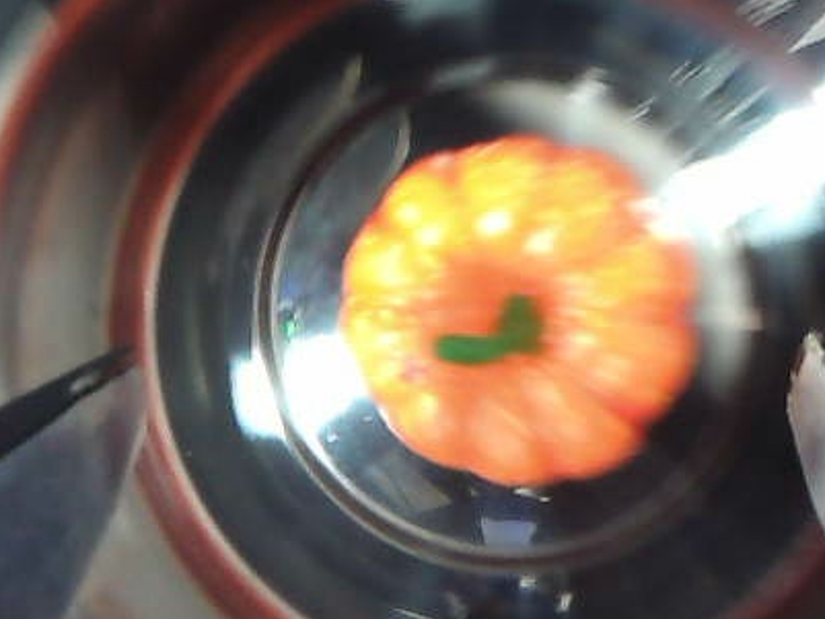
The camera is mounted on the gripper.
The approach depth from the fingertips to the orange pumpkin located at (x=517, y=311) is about 0.05m.
